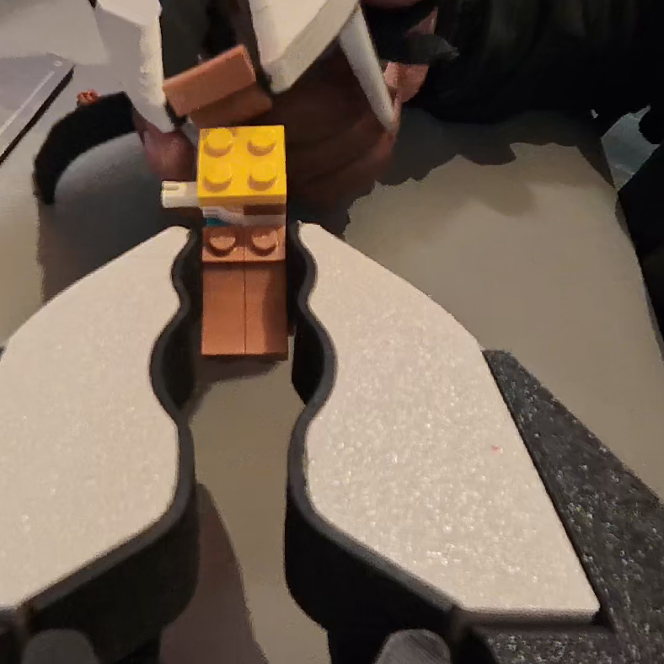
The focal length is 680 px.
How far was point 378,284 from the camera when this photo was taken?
0.109m

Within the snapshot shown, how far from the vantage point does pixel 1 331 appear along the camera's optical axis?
0.187m

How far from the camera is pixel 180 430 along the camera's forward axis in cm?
8.0

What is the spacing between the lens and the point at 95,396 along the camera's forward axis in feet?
0.272

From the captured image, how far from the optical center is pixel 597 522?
2.99 inches

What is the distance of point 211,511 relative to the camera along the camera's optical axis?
0.613ft

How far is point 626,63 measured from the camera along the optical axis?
39.5 cm

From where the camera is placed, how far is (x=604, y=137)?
46.5 centimetres

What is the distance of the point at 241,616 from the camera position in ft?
0.574

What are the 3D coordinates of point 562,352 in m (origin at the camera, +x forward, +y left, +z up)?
(0.303, -0.094, -0.007)
